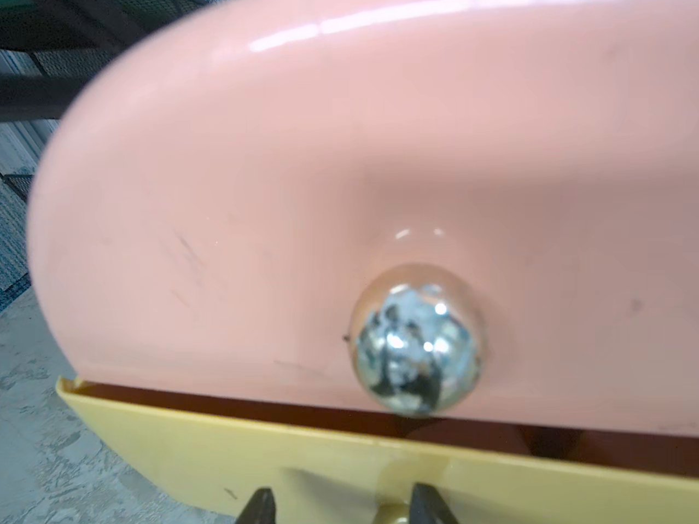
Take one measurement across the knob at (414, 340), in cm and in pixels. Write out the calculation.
True size ≈ 2.1 cm
Endpoints: (353, 367), (479, 313)
Size in the image = √((479 - 353)² + (367 - 313)²) = 137 px
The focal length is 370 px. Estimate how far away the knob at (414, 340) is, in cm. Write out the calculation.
Depth = focal length · true size / size in the image = 370 · 2.1 / 137 = 5.7 cm
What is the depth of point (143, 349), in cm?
9.2
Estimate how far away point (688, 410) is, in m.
0.067
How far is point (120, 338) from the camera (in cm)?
9.1
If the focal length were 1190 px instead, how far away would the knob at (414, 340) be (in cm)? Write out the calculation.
Depth = focal length · true size / size in the image = 1190 · 2.1 / 137 = 18.2 cm
